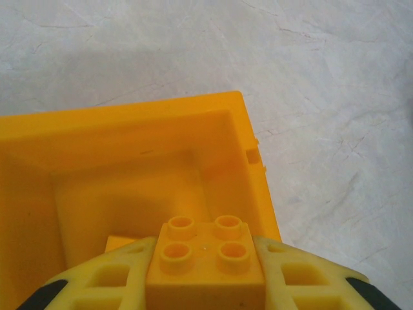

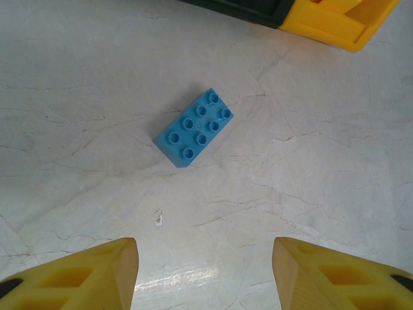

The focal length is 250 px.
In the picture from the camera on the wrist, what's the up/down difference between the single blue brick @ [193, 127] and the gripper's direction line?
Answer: up 0.005 meters
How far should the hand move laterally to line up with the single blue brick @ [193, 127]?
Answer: left 0.007 meters
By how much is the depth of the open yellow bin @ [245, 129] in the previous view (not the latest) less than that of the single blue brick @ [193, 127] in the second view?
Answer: 0.075 meters
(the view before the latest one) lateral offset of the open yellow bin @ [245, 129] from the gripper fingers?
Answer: right 0.020 meters
